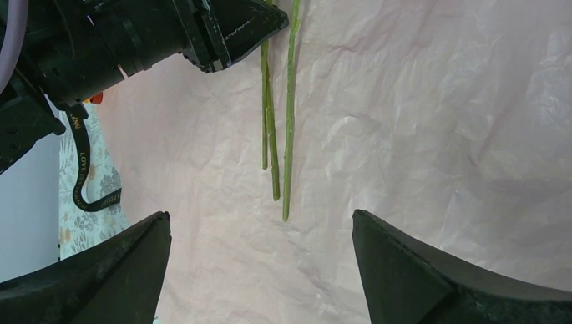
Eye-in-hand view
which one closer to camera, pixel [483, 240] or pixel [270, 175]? pixel [483, 240]
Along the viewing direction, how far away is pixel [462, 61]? 0.249 m
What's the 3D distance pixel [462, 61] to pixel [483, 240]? 0.121 m
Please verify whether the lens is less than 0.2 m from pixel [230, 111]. no
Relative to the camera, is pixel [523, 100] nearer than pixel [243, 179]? yes
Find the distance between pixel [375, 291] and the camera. 0.120 m
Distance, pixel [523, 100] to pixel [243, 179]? 0.258 m
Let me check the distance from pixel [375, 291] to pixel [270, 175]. 0.254 m
